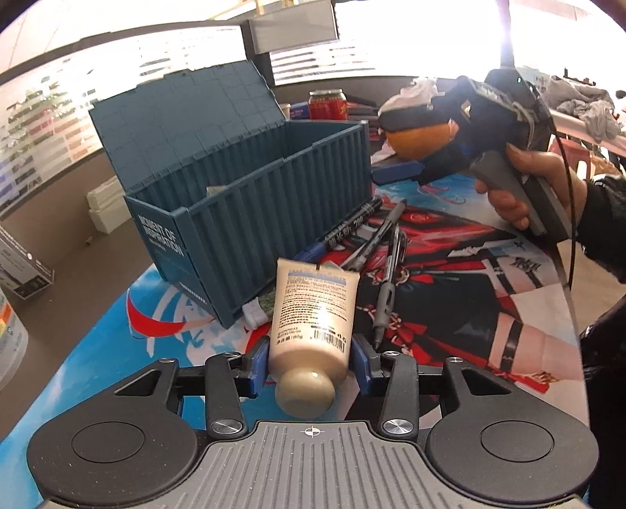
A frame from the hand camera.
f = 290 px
Query: How far does the camera sit from the cream-coloured tube at 313,313? I need it in millimetres.
Result: 126 mm
Query: Is the blue container box at 273,195 more remote from the camera than the black marker at 348,227?
Result: no
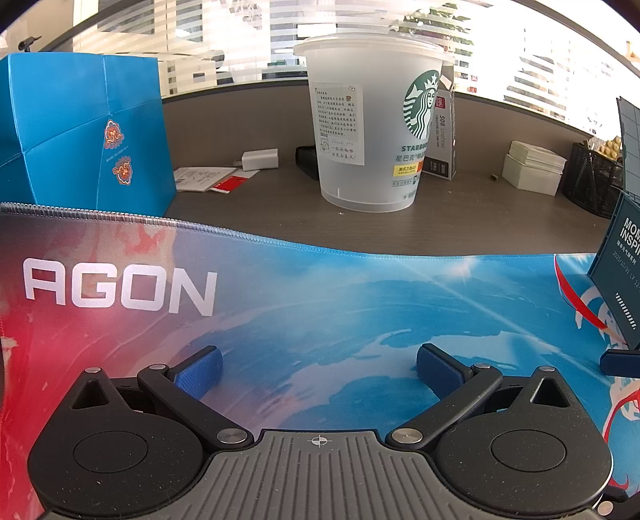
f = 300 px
Query: How far does the camera sit from the point at 373,41? I need it in millimetres.
Result: 182 mm
Query: Is the point at 499,217 more remote from the camera than the translucent plastic cup at 372,131?
Result: yes
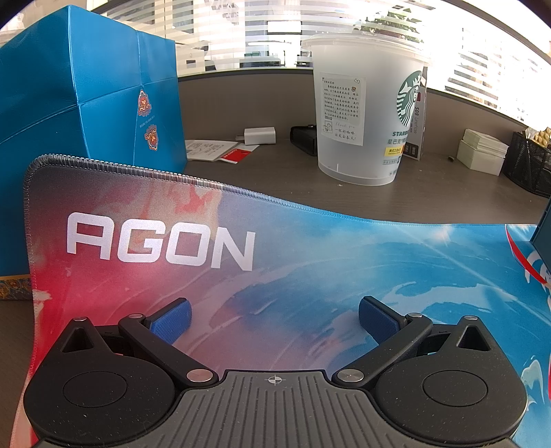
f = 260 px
Query: How far does the camera sit from the point at 62,267? I need it in millimetres.
Result: 115 mm
Query: Is the point at 384,48 more remote from the camera than the desk at 275,172?
Result: no
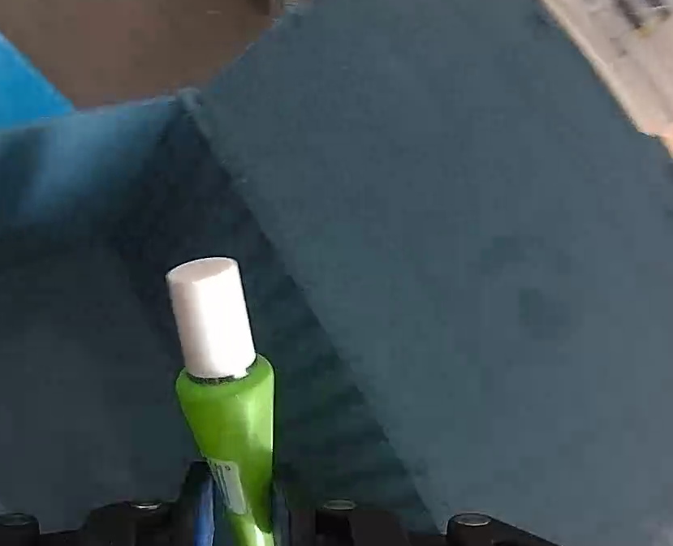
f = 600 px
Query: How far does the camera sit from the felt-lined teal box at 463,217? I need it in millimetres.
Result: 160 mm
Query: Is the point at 118,155 more remote from the camera than the point at 610,287?
Result: yes
